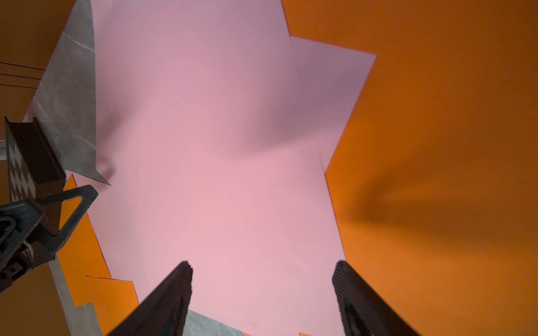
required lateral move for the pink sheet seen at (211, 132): Left
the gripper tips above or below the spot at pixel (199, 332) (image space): Above
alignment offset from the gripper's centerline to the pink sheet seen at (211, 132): 5 centimeters to the left, 4 centimeters up
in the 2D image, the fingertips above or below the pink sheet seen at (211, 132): Below
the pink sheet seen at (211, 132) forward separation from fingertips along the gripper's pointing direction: 9 centimeters
